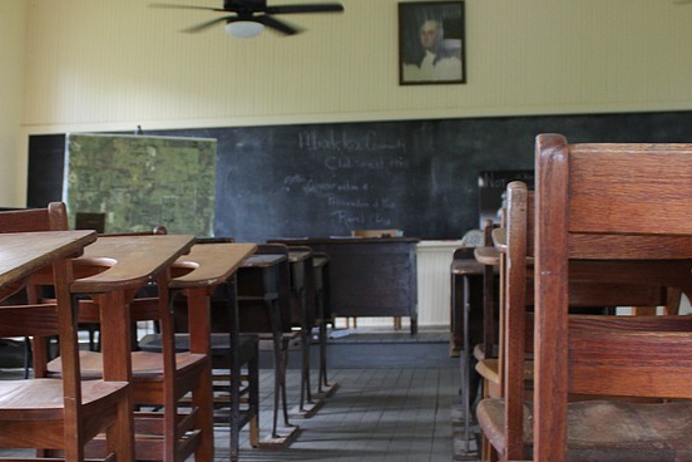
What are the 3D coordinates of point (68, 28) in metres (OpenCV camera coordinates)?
(-2.92, -2.14, 9.52)

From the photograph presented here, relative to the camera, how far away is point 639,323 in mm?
1395

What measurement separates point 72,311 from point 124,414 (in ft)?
1.30

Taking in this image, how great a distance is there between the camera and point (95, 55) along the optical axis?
9469mm

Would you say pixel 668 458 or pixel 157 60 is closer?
pixel 668 458

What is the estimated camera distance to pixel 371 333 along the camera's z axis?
8401 mm

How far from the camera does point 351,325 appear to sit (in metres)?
8.86

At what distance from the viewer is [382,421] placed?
436 centimetres

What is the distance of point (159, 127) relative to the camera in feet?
30.5

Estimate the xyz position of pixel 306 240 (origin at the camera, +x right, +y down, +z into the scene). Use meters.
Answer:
(-0.30, 0.07, 6.96)

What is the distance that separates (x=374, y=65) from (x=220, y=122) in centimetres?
161

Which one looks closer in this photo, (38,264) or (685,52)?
(38,264)

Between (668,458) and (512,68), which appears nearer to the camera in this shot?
(668,458)

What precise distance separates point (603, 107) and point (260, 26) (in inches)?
131

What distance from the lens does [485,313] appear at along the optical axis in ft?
9.34

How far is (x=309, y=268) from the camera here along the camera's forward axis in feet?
15.4

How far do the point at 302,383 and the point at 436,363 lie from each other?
2.66m

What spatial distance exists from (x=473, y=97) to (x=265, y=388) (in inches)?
179

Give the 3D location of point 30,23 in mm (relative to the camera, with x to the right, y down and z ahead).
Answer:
(-3355, -2221, 9573)

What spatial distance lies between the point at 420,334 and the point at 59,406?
6384 mm

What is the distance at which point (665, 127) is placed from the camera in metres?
8.89
